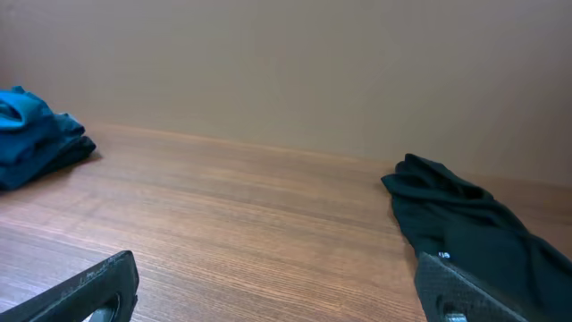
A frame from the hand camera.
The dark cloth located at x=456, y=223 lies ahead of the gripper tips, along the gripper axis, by 23.3cm.
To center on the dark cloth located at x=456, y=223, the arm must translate right.
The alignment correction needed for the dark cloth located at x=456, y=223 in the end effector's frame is 22.1cm right and 15.6cm down.
